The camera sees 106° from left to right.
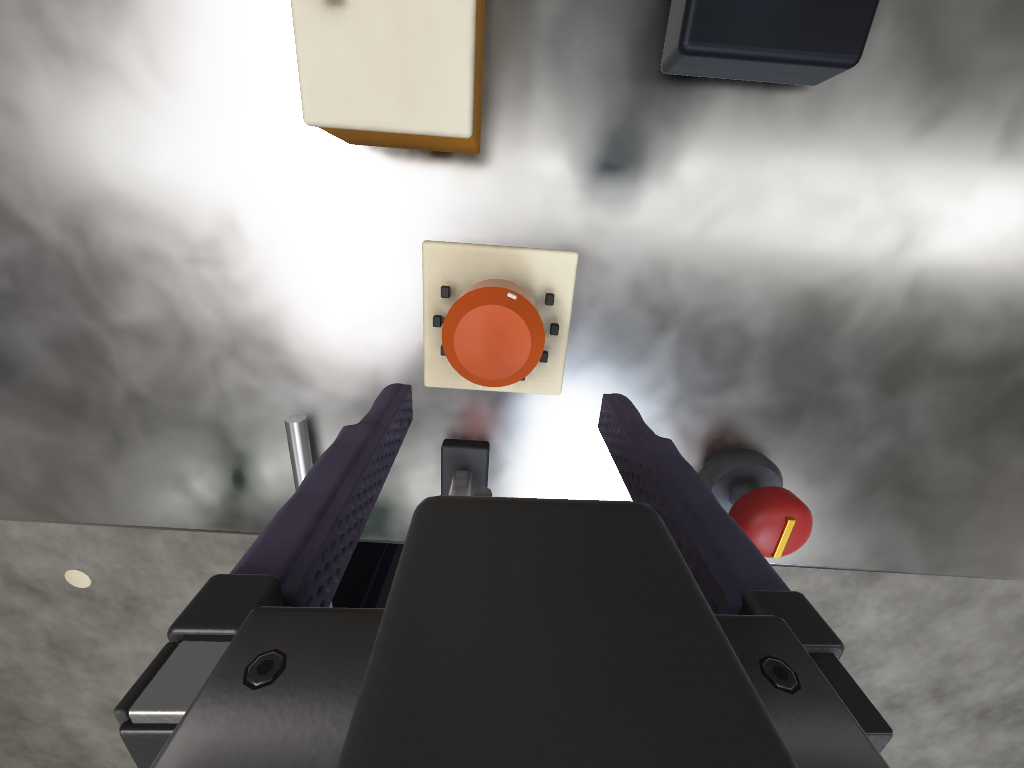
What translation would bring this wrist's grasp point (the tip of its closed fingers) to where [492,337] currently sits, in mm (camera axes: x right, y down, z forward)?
(-10, -38, 69)

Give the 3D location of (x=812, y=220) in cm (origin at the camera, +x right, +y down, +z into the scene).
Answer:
(20.8, -11.3, 26.9)

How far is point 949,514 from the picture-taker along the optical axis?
359 millimetres

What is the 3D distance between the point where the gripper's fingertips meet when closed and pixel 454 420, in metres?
0.167

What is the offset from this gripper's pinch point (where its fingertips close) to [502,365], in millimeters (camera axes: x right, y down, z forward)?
(-4, -21, 75)

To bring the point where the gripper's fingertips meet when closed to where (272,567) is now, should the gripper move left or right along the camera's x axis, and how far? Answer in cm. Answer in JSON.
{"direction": "left", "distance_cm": 4.4}

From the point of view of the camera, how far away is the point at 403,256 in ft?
0.917

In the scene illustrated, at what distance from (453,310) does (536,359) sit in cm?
6.0

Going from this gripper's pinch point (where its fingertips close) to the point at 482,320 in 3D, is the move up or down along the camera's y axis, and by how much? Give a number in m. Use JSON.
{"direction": "up", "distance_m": 0.048}

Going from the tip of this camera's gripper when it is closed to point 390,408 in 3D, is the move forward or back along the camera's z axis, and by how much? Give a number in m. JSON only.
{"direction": "back", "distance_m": 0.027}

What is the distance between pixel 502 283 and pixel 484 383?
6.6cm

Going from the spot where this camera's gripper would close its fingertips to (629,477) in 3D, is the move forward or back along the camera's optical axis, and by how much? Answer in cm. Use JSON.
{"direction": "back", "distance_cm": 3.9}

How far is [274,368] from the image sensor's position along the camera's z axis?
311 millimetres

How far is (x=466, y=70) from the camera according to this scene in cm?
18.9

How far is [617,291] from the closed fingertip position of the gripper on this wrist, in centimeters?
16.3

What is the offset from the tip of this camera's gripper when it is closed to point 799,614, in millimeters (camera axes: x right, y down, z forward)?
(54, 32, -98)

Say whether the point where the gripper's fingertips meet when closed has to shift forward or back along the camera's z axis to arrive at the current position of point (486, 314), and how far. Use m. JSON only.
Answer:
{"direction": "forward", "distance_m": 0.064}

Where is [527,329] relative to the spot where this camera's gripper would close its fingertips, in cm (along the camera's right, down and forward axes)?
(1.1, -4.3, 6.7)

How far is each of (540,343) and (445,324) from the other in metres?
0.061

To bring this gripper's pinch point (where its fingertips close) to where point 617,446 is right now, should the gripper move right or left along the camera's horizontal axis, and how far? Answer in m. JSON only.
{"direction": "right", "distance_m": 0.041}
